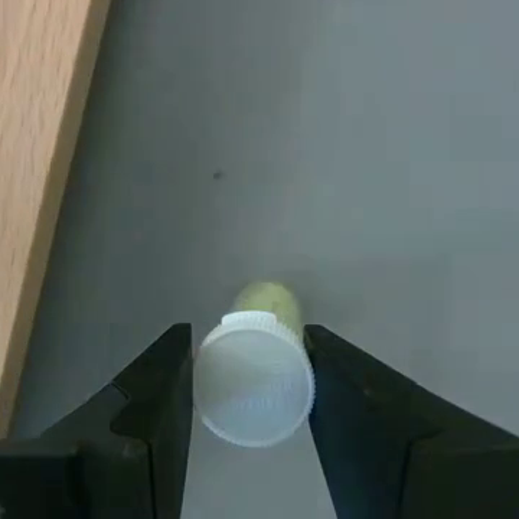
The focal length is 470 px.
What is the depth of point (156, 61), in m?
0.15
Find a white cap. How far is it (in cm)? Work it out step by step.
Pixel: (254, 374)
Endpoints: (253, 312), (253, 446)
Size in pixels = 446 − 312 = 134 px
Physical size ≈ 2.7 cm
Distance = focal length × physical size ÷ size in pixels = 470 × 2.7 ÷ 134 = 9.5 cm
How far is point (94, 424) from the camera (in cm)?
6.2
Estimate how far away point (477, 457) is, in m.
0.05
